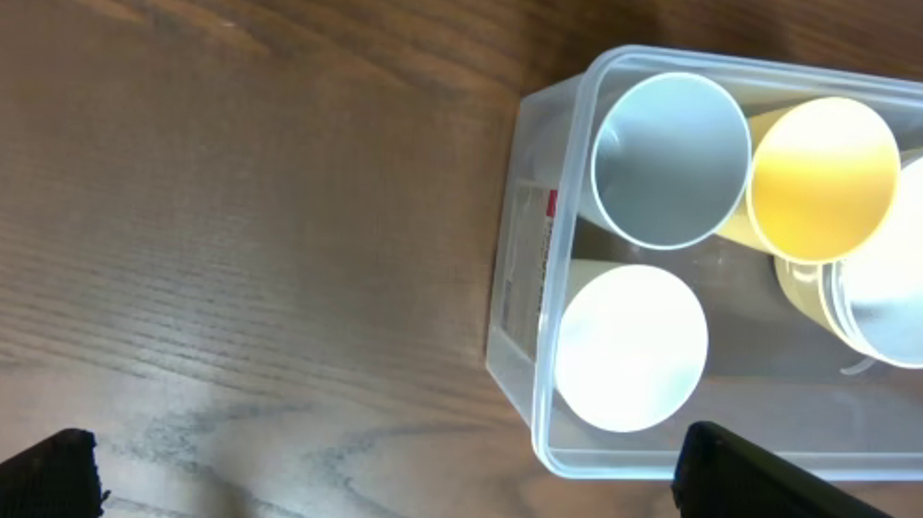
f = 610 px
**In which direction and by how much should the end effector translate sideways to align with the yellow cup at (821, 192)? Use metres.**
0.220 to the right

**How far is the yellow cup at (821, 192) beyond where the jaws currently end, along the gripper axis? Use metres. Number only.**
0.206

